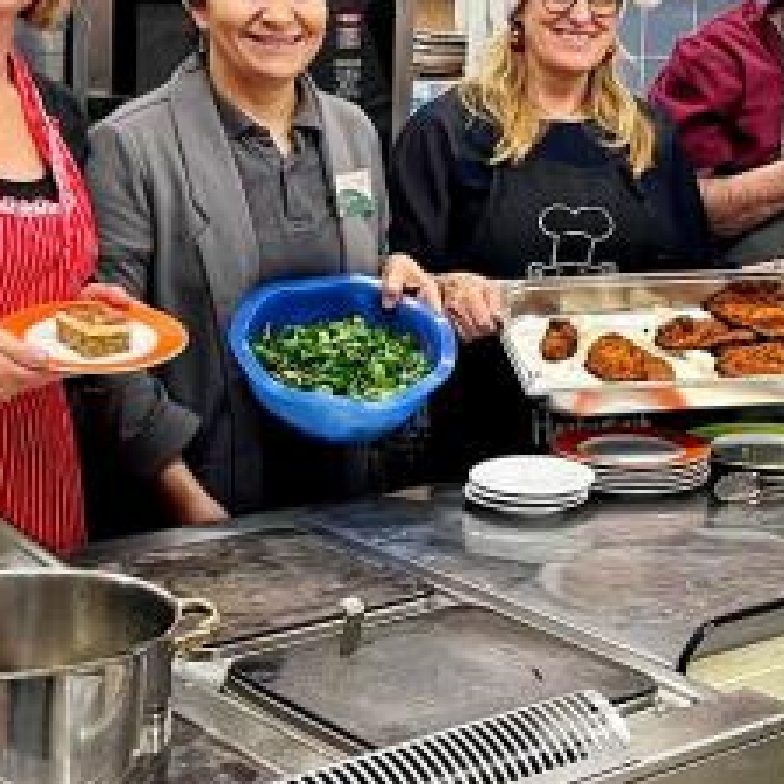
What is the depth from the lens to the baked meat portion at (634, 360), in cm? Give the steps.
Opposite edges: (584, 365), (673, 370)
Real size across the line of sight ≈ 12.4 cm
Size in pixels = √((673 - 584)² + (370 - 365)²) = 89 px
Focal length ≈ 1810 px
Distance from the camera = focal length · real size / size in pixels = 1810 · 12.4 / 89 = 252.2 cm
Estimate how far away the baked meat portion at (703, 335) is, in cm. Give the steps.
Opposite edges: (653, 334), (754, 334)
Real size across the line of sight ≈ 14.7 cm
Size in pixels = 754 - 653 = 101 px
Distance from the camera = focal length · real size / size in pixels = 1810 · 14.7 / 101 = 263.4 cm
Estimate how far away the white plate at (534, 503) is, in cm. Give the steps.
Opposite edges: (464, 502), (585, 506)
Real size across the line of sight ≈ 15.0 cm
Size in pixels = √((585 - 464)² + (506 - 502)²) = 121 px
Distance from the camera = focal length · real size / size in pixels = 1810 · 15.0 / 121 = 224.4 cm
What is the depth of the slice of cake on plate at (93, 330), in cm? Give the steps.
Opposite edges: (56, 330), (131, 330)
Real size across the line of sight ≈ 8.6 cm
Size in pixels = 131 - 56 = 75 px
Distance from the camera = focal length · real size / size in pixels = 1810 · 8.6 / 75 = 207.5 cm
